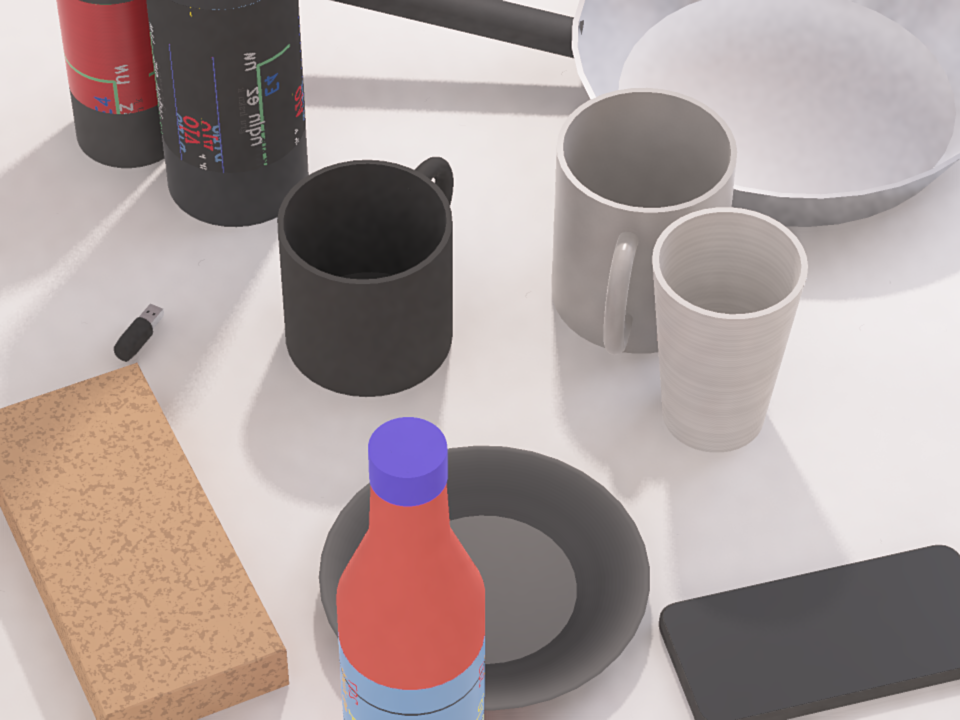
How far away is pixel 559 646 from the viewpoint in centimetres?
120.7

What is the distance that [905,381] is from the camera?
132.6 centimetres

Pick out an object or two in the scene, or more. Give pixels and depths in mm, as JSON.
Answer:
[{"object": "mug", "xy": [632, 170], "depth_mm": 1360}]

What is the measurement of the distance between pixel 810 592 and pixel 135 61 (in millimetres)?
447

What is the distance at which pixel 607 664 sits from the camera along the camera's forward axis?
3.905 ft

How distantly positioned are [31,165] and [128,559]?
0.301 m

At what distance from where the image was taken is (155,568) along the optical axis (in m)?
1.209

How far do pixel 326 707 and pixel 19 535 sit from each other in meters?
0.168

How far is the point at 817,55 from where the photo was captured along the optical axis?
58.40 inches

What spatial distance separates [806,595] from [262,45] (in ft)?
1.247

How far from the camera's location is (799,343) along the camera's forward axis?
134.3cm

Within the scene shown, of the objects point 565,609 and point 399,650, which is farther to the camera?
point 565,609

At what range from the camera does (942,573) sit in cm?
123.5

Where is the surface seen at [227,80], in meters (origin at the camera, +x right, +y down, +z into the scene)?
(-0.126, -0.139, 1.319)

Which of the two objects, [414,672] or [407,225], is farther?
[407,225]

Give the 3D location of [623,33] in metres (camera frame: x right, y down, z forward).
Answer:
(0.080, -0.183, 1.480)

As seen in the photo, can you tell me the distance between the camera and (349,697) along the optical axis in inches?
42.93

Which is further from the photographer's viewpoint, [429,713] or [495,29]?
[495,29]
